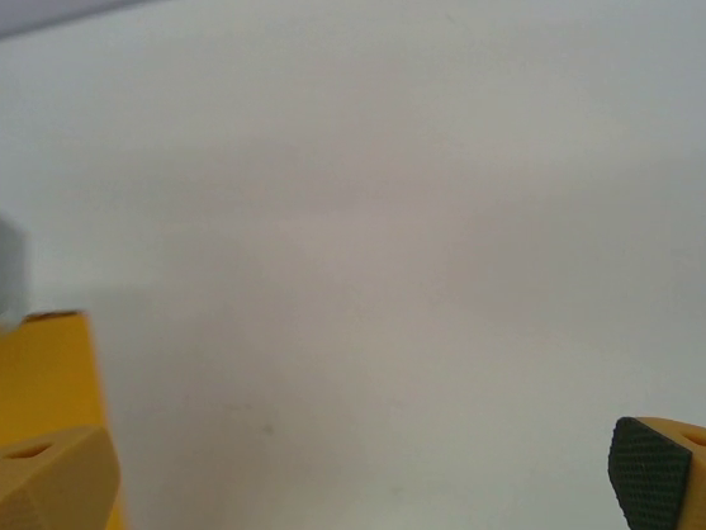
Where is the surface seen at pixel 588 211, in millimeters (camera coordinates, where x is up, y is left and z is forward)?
(33, -144, 296)

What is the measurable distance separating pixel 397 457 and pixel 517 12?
1.108 ft

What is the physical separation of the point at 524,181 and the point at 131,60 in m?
0.427

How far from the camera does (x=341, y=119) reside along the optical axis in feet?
1.277

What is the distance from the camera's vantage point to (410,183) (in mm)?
345

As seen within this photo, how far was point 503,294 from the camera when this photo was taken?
0.960 ft

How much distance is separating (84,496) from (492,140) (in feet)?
1.036

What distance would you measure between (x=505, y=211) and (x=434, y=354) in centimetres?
10.3

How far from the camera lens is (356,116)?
15.21 inches

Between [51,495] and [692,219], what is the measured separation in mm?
317

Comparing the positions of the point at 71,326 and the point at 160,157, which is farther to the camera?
the point at 160,157

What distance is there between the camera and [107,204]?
43.7cm

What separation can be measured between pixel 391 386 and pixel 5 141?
49.8 cm

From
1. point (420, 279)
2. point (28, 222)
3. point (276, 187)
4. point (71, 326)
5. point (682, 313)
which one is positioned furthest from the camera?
point (28, 222)

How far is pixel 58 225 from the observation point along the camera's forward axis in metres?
0.446

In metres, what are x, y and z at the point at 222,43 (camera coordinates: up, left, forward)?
(0.214, 0.126, 0.480)

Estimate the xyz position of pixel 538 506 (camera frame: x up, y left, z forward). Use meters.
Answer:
(-0.121, -0.092, 0.244)

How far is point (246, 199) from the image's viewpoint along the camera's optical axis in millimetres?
387

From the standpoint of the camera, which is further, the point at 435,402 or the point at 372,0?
the point at 372,0

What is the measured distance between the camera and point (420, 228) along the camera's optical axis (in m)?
0.328

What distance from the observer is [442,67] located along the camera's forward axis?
379 millimetres

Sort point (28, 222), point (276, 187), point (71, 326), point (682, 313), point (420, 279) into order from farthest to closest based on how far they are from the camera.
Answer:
point (28, 222) → point (276, 187) → point (420, 279) → point (682, 313) → point (71, 326)

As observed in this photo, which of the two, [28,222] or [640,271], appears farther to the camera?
[28,222]
